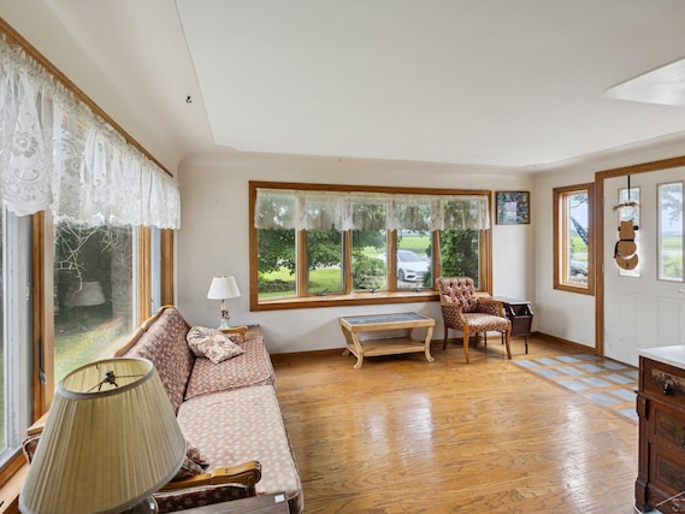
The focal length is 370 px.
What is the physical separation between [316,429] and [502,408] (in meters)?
1.57

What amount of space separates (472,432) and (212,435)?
6.06 ft

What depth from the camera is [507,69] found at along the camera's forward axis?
2027 millimetres

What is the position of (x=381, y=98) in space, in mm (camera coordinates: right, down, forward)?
(255, -1057, 2434)

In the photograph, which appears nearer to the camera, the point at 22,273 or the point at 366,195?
the point at 22,273

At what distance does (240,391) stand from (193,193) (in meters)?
2.61

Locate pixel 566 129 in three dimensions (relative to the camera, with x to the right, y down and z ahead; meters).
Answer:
(1.91, -1.09, 3.14)

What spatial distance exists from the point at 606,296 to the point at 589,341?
0.65 metres

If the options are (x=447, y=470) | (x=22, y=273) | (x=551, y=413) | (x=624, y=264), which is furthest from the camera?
(x=624, y=264)

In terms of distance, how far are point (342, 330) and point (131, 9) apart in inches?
148

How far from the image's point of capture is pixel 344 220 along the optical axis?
4.56 metres

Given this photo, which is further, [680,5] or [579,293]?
[579,293]

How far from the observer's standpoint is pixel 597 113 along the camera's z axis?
2755mm

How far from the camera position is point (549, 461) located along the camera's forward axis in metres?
2.32

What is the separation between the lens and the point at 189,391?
8.07 feet

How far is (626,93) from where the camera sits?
2.32 m

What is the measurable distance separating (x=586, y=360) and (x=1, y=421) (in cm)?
506

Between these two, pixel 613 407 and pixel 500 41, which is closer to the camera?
pixel 500 41

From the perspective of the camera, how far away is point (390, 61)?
76.2 inches

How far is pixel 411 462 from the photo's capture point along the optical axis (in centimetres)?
232

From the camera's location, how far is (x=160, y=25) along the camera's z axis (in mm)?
1598

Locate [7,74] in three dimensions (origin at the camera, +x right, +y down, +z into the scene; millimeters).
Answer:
(-961, -525, 1041)

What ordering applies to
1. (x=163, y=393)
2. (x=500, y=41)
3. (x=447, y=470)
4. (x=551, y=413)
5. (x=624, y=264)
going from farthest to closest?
(x=624, y=264) → (x=551, y=413) → (x=447, y=470) → (x=500, y=41) → (x=163, y=393)
